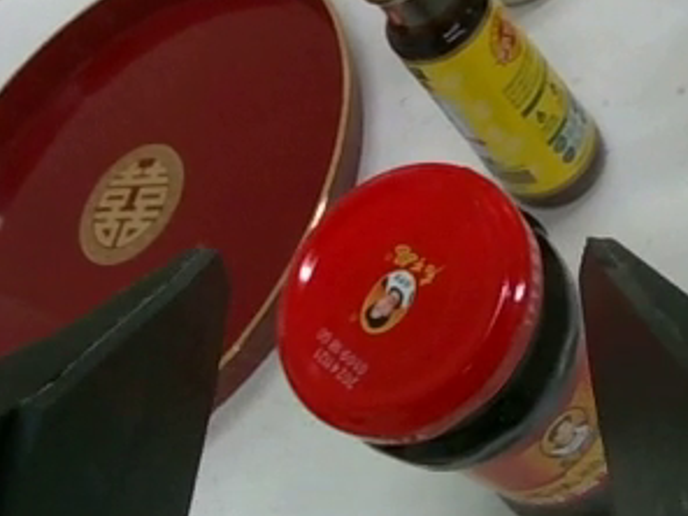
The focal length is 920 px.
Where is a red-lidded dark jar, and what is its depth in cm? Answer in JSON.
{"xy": [431, 321], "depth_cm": 19.7}
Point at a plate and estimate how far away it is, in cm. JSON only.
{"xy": [187, 115], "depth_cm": 50.0}
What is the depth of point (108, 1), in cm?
55.9
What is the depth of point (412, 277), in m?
0.21
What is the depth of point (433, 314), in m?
0.20
